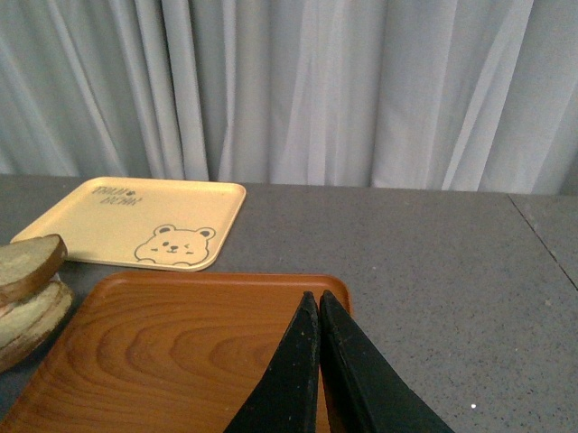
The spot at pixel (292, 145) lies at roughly 61.0 cm from the camera.
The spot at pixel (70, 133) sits 68.4 cm from the camera.
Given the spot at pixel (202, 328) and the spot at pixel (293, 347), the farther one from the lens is the spot at pixel (202, 328).
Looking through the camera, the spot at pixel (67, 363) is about 35.5 cm away.
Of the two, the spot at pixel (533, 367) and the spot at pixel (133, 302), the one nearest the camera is the spot at pixel (533, 367).
